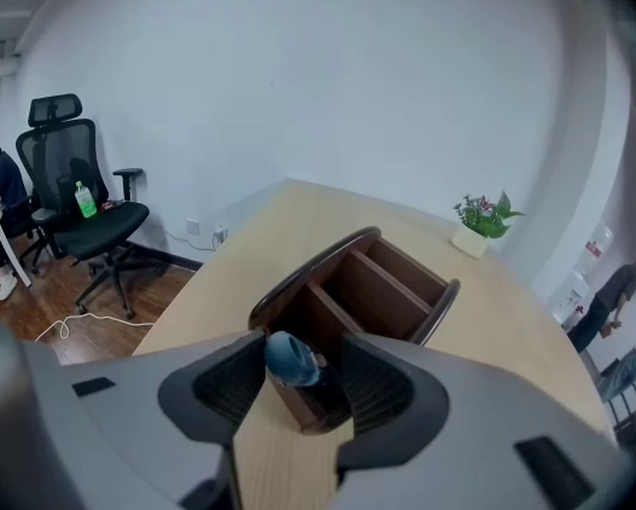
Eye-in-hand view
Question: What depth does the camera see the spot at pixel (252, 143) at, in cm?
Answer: 67.1

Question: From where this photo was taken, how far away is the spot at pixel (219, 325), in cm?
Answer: 18.4

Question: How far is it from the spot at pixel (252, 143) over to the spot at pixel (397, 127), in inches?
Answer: 24.1

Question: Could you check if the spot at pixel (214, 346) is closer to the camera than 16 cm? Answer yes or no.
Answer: Yes

